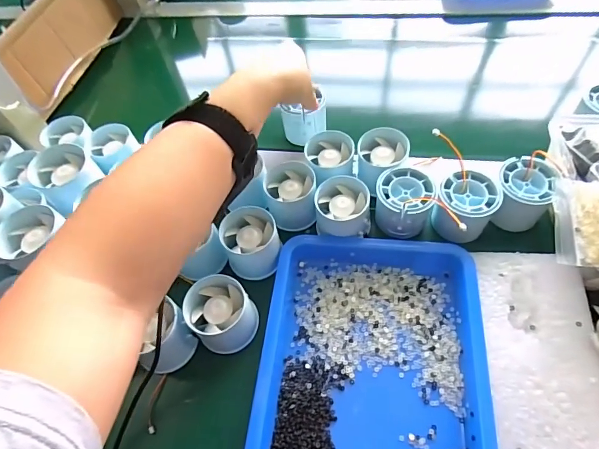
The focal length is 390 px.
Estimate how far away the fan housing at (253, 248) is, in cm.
37.2
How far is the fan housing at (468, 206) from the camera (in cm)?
37.7
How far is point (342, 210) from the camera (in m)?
0.362
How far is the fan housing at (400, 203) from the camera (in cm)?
38.3
